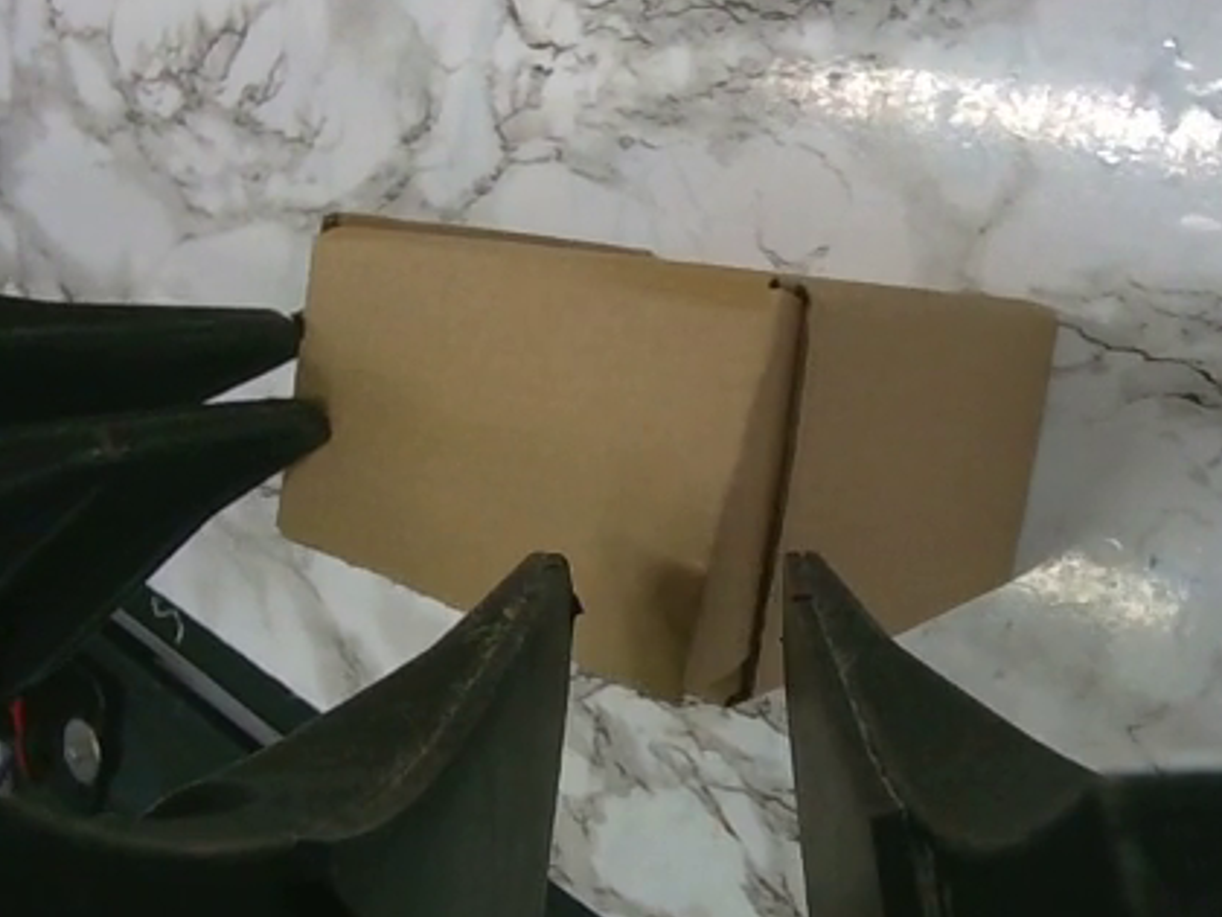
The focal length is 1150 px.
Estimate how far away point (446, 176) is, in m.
0.342
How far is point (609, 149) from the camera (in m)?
0.304
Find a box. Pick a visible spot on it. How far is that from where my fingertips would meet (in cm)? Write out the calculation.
Where the fingertips would meet: at (673, 573), depth ~ 14.9 cm
Box: at (664, 423), depth ~ 16.3 cm
Ahead = object depth - fingertip depth = 16.3 - 14.9 = 1.4 cm
Right of the fingertips ~ -0.2 cm
Down from the fingertips ~ -1.9 cm
Total distance = sqrt(ahead**2 + right**2 + down**2) = sqrt(1.4**2 + (-0.2)**2 + (-1.9)**2) = 2.4 cm
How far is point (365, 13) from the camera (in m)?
0.358
